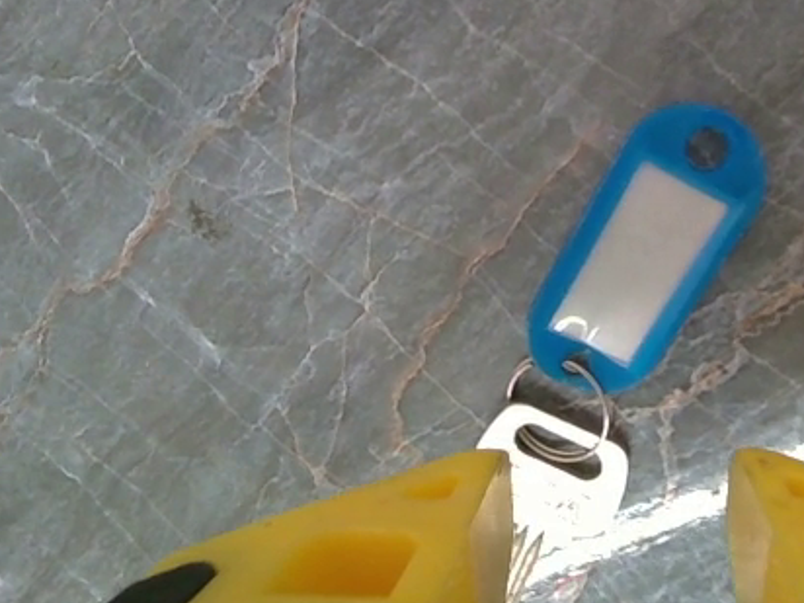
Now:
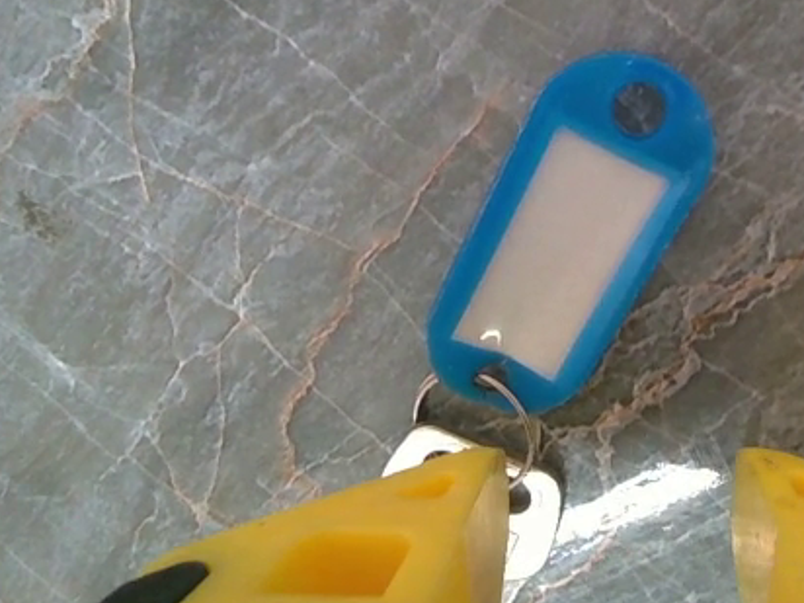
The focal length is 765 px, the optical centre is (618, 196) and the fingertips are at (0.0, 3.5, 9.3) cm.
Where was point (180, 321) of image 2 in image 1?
[315, 311]
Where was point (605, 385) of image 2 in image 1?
[668, 373]
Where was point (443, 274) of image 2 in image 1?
[540, 278]
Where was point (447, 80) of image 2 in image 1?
[551, 121]
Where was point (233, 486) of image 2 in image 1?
[348, 453]
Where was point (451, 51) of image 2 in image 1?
[555, 98]
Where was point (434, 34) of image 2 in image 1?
[542, 84]
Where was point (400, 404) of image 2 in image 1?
[495, 385]
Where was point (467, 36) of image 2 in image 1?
[569, 86]
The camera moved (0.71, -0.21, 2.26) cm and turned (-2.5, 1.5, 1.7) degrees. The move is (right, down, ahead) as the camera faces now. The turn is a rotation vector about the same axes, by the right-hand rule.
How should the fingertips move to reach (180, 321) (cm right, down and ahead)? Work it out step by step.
In image 1: (315, 311)
Lens distortion: small
Without the rotation = (315, 311) rotated by (2.5, -1.5, -1.7) degrees = (297, 287)
Shift in x = 297 - 180 = 117 px
Pixels from centre = 297 - 618 = -321 px
Depth = (focal length * move right - pixels from centre * move ahead) / shift = (765 * 0.71 - (-321) * 2.26) / 117 = (543.15 - (-725.46)) / 117 = 1268.61 / 117 = 10.8 cm
Right of the camera = (x - centre x) * depth / focal length = (180 - 618) * 10.8 / 765 = -6.2 cm
Down from the camera = (y - centre y) * depth / focal length = (321 - 196) * 10.8 / 765 = 1.8 cm
Offset = (right, down, depth) - fingertips = (-6.2, 1.8, 10.8) - (0.0, 3.5, 9.3) = (-6.2, -1.7, 1.5) cm
Would closing now pinch that exact spot? no
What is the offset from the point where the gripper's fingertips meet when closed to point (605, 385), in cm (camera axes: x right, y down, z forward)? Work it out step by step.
In image 1: (668, 373)
Lens distortion: small
Without the rotation = (668, 373) rotated by (2.5, -1.5, -1.7) degrees = (652, 337)
Shift in y = 337 - 385 = -48 px
Pixels from centre = 337 - 196 = 141 px
Depth = (focal length * move down - pixels from centre * move ahead) / shift = (765 * (-0.21) - 141 * 2.26) / (-48) = (-160.65 - 318.66) / (-48) = -479.31 / (-48) = 10.0 cm
Right of the camera = (x - centre x) * depth / focal length = (605 - 618) * 10.0 / 765 = -0.2 cm
Down from the camera = (y - centre y) * depth / focal length = (385 - 196) * 10.0 / 765 = 2.5 cm
Offset = (right, down, depth) - fingertips = (-0.2, 2.5, 10.0) - (0.0, 3.5, 9.3) = (-0.2, -1.0, 0.7) cm
Would closing now pinch that exact spot? maybe
